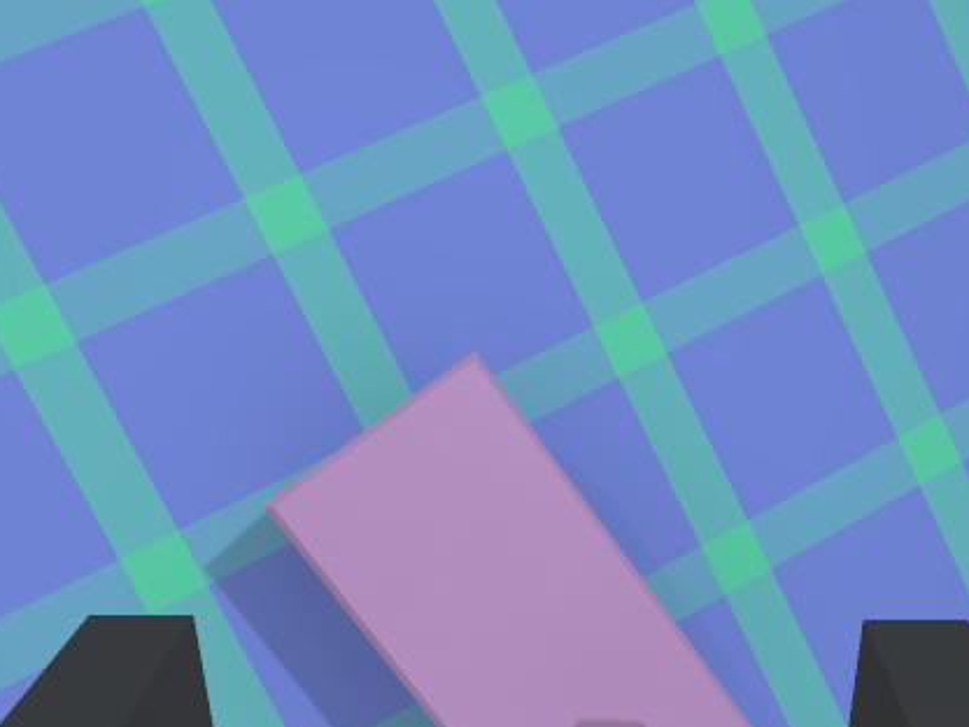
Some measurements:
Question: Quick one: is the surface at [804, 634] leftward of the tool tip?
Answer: No

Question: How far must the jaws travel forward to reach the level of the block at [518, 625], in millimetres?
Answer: Estimated 34 mm.

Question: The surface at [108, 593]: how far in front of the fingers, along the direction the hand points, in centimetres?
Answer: Approx. 4.8 cm.

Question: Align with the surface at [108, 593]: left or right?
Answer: I'd say left.

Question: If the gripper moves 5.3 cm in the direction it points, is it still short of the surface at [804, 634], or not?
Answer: Yes

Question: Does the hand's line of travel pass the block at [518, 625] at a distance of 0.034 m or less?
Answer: Yes

